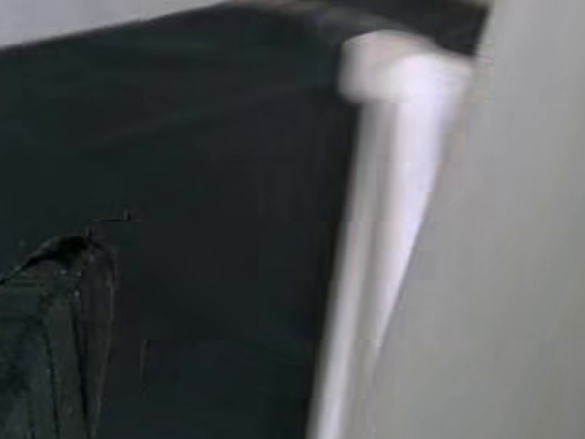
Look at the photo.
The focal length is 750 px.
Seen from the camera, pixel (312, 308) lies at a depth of 331 millimeters.
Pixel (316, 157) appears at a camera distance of 443 millimeters.
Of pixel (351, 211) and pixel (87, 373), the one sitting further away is pixel (351, 211).
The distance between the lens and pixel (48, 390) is 77 millimeters.
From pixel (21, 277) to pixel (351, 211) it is 318 millimeters.
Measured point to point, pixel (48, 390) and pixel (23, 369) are 6 millimeters apart.
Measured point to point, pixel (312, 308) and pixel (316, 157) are 136 millimeters apart.
